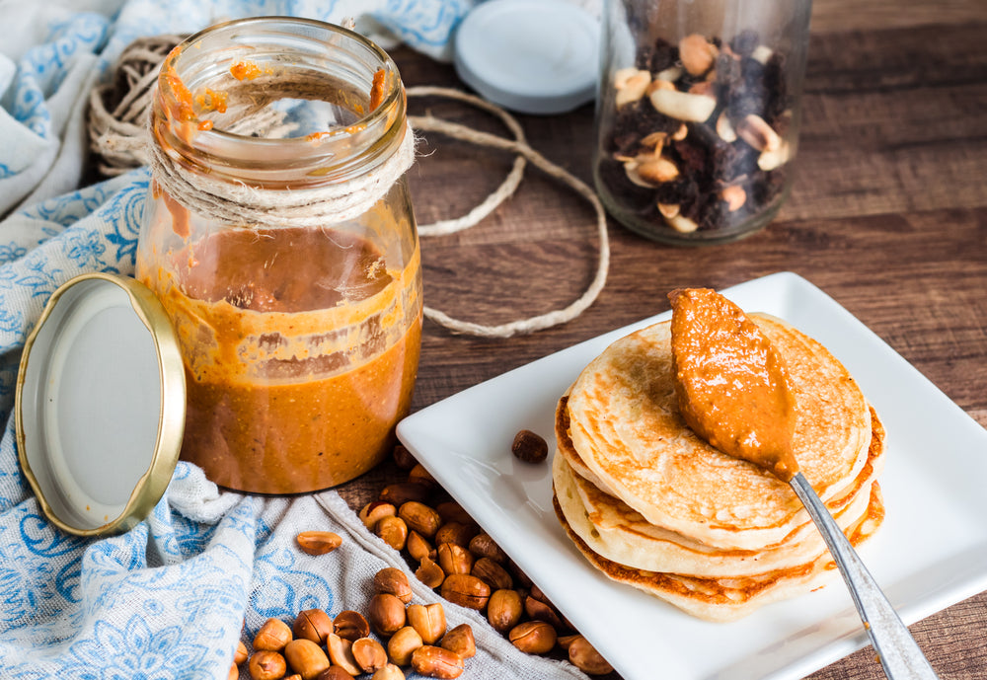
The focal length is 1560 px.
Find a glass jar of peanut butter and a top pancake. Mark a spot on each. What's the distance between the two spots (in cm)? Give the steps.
Glass jar of peanut butter: at (286, 251), depth ~ 46.2 cm
Top pancake: at (698, 471), depth ~ 44.3 cm
Gap across the image ~ 13.5 cm
Depth gap = 46.2 - 44.3 = 1.9 cm
Straight-line distance = sqrt(gap across the image**2 + depth gap**2) = sqrt(13.5**2 + 1.9**2) = 13.6 cm
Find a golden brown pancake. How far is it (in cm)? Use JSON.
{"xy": [730, 589], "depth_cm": 43.9}
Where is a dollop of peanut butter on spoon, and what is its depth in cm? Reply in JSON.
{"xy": [732, 381], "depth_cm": 45.5}
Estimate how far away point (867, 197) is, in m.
0.637
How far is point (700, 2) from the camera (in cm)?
55.1
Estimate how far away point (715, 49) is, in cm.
55.6
